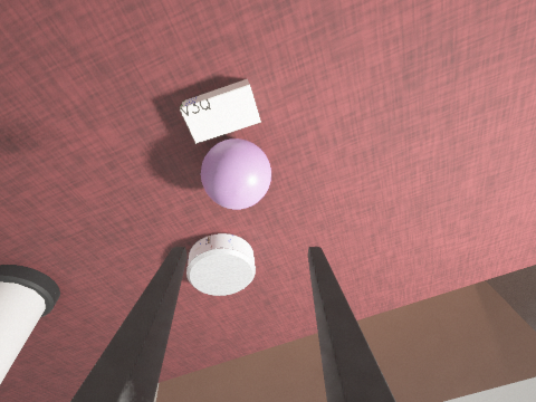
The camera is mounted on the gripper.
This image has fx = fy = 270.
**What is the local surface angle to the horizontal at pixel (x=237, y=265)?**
0 degrees.

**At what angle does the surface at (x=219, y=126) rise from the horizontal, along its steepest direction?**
0 degrees.

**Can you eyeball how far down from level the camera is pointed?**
55 degrees.

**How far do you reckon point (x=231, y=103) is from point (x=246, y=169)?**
57 mm.

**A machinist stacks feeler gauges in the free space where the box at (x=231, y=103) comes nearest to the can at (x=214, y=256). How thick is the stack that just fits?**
128 mm.

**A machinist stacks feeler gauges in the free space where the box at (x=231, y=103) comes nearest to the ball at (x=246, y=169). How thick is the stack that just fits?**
6 mm.

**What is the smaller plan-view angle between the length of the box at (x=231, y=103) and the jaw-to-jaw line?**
15 degrees.

